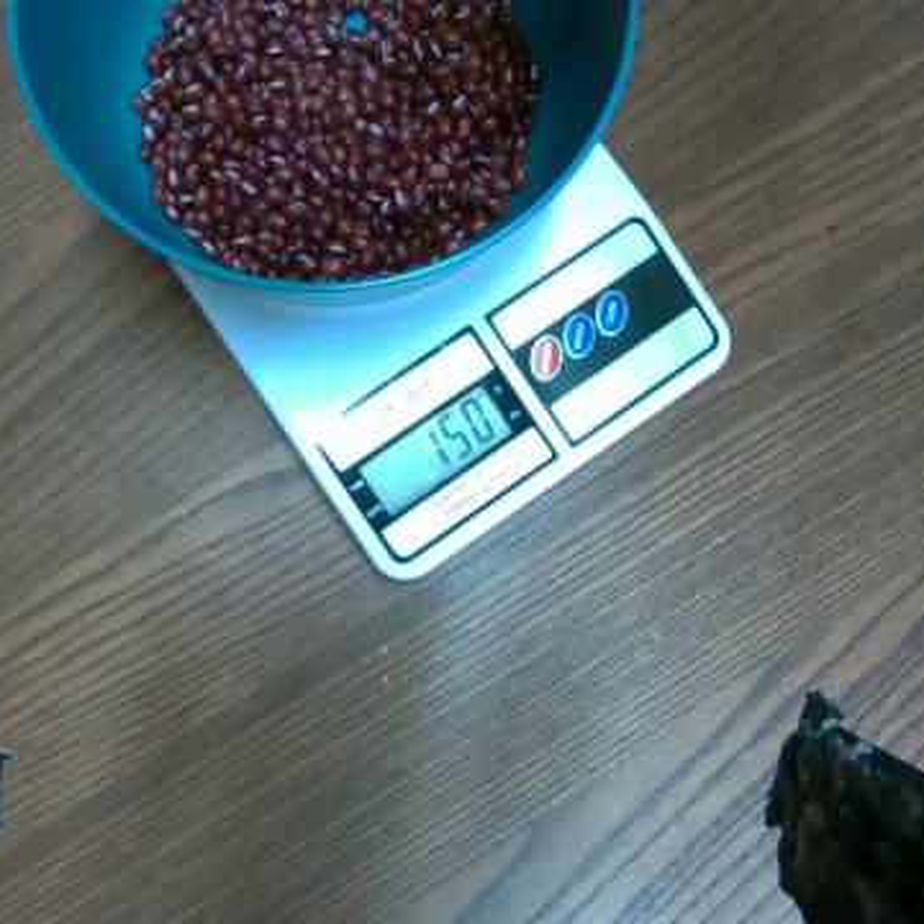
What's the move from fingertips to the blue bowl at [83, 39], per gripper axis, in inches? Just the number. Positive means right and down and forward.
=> (-3.6, -3.0, +8.1)
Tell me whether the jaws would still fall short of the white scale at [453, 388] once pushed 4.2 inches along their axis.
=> Yes
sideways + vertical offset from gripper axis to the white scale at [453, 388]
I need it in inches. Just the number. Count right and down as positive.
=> (+0.9, +1.3)
